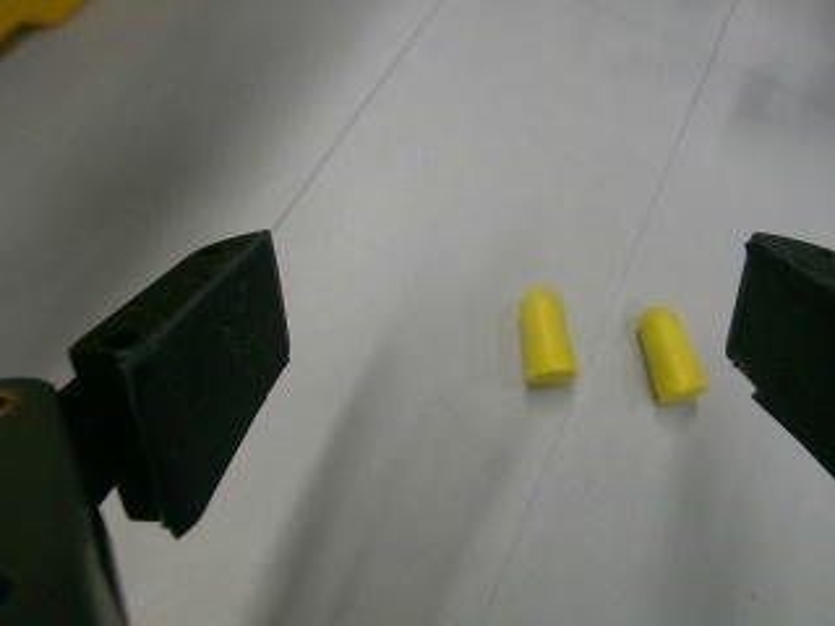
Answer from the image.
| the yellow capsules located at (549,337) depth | 6 inches |
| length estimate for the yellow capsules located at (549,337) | 1 inch |
